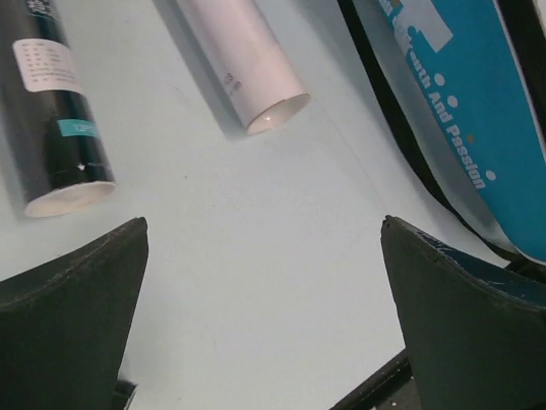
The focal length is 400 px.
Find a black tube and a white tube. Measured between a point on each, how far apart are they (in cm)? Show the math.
Black tube: pixel (27, 78), depth ≈ 28.5 cm
White tube: pixel (226, 26), depth ≈ 34.4 cm
Offset in the image plane ≈ 15.0 cm
Depth offset = 34.4 - 28.5 = 5.9 cm
Total distance = √(offset in the image plane² + depth offset²) = √(15.0² + 5.9²) = 16.1 cm
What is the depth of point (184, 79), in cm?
38.3
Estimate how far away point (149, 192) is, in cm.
34.8
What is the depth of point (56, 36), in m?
0.312
